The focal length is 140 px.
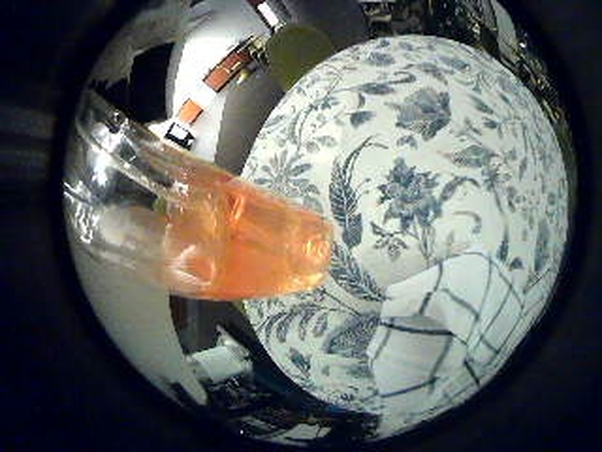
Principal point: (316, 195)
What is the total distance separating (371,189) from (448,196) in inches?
3.53

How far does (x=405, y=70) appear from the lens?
195 mm

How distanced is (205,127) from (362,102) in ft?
13.782

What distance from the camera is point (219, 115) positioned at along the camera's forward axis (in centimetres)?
261.9

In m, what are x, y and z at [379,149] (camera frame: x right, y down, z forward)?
(0.075, -0.049, 0.167)

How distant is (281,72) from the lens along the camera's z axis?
75.7 centimetres

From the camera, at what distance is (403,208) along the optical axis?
0.137 m

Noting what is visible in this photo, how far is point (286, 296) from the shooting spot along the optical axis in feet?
0.493

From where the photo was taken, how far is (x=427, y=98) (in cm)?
16.2

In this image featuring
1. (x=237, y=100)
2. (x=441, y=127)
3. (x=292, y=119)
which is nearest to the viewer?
(x=441, y=127)

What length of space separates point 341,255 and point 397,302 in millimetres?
75

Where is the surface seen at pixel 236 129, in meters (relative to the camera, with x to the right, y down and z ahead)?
(-1.321, -0.944, 1.938)

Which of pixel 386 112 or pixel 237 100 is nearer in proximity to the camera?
pixel 386 112

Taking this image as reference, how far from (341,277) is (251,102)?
109.50 inches

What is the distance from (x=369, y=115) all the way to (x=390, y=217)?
14.5cm

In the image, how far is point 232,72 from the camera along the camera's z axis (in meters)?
2.812

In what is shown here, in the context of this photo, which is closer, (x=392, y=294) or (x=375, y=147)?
(x=392, y=294)

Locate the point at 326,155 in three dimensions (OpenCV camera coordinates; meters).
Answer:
(0.009, -0.046, 0.193)

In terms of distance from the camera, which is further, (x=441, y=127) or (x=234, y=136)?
(x=234, y=136)

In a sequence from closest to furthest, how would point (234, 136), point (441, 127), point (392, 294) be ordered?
point (392, 294)
point (441, 127)
point (234, 136)

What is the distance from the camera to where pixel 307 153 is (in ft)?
0.675

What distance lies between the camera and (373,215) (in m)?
0.147

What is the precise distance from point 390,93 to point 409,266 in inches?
9.69
